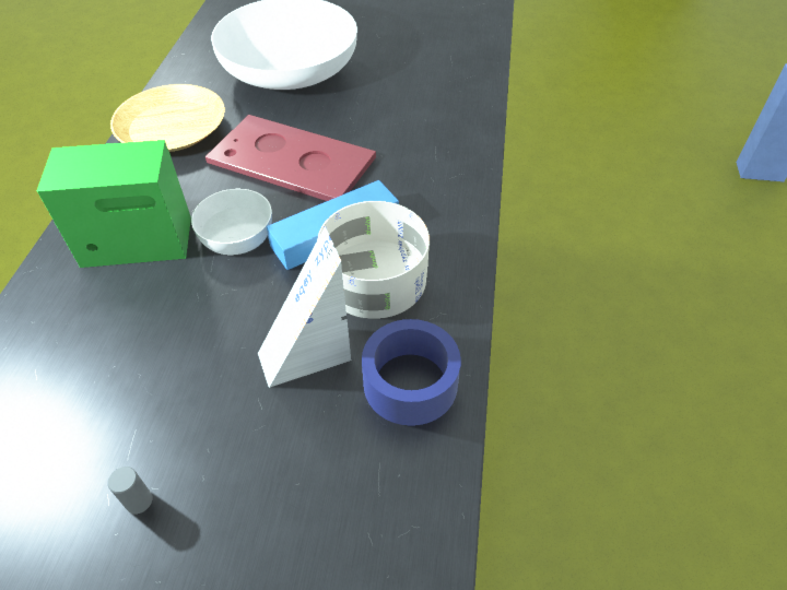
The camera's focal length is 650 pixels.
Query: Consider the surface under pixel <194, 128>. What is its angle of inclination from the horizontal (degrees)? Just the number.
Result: 0
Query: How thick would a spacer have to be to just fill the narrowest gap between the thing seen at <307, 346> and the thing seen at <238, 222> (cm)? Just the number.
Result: 15.2
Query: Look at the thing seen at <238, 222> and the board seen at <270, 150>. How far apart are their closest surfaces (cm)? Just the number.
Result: 5.2
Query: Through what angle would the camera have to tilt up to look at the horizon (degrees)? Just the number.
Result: 50
